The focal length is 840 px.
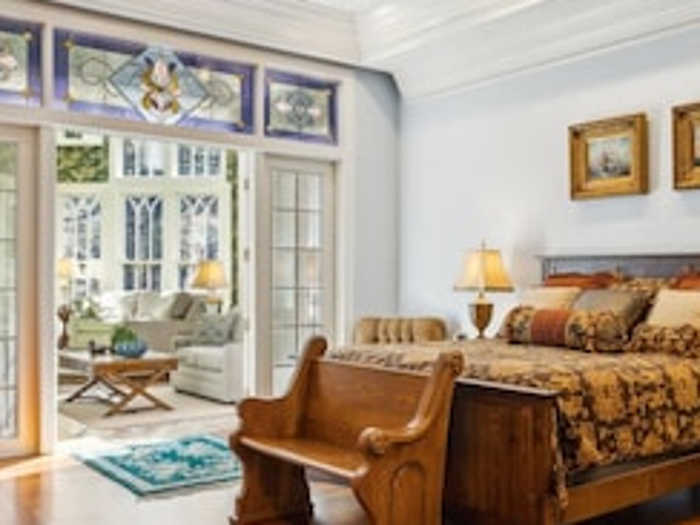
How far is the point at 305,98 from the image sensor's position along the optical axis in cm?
687

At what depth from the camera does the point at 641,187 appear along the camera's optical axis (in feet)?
16.4

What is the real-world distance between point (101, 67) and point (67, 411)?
3.07 metres

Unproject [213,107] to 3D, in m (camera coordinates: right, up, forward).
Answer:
(-0.93, 1.13, 6.44)

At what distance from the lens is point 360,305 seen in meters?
6.99

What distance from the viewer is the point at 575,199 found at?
17.9 ft

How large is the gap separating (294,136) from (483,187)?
1.56 m

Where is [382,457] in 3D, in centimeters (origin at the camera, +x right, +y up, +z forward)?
(14, -73, 316)

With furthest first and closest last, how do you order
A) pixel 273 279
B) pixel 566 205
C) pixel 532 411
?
1. pixel 273 279
2. pixel 566 205
3. pixel 532 411

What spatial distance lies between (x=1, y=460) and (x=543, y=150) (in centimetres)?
401

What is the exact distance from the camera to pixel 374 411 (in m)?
3.63

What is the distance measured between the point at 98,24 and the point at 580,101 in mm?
3226

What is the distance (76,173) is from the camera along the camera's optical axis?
12048 mm

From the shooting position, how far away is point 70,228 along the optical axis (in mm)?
12035

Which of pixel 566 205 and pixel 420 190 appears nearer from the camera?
pixel 566 205

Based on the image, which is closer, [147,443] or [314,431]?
[314,431]

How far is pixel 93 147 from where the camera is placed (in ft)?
39.6

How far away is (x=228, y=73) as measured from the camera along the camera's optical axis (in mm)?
6511

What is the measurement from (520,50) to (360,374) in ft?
10.1

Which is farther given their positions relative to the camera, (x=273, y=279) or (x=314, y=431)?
(x=273, y=279)

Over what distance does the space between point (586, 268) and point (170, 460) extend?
9.34 feet

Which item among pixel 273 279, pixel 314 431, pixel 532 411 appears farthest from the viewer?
pixel 273 279

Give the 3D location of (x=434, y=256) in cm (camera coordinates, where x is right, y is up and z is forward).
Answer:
(72, 4, 678)
